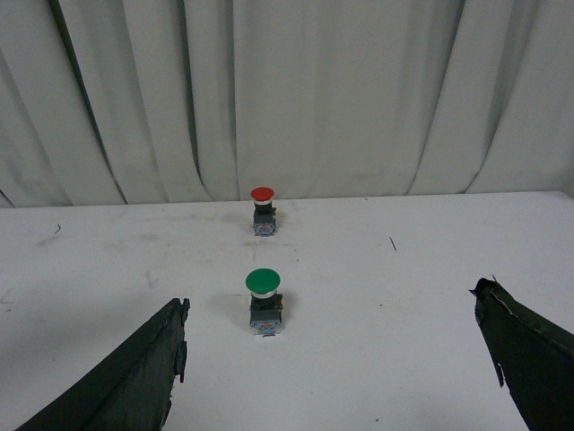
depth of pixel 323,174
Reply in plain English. The camera's distance to pixel 323,174 comes out to 0.674 meters.
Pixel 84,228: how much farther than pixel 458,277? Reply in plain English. Seen from the camera, pixel 84,228 lies further off than pixel 458,277 by about 0.135 meters.
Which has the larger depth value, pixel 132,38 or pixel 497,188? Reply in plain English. In terms of distance to the camera, between pixel 132,38 and pixel 497,188 the larger belongs to pixel 497,188.
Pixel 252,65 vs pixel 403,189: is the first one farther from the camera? No.
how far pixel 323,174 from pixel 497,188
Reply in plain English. The direct distance between pixel 323,174 and pixel 497,188 works out to 0.349 meters.
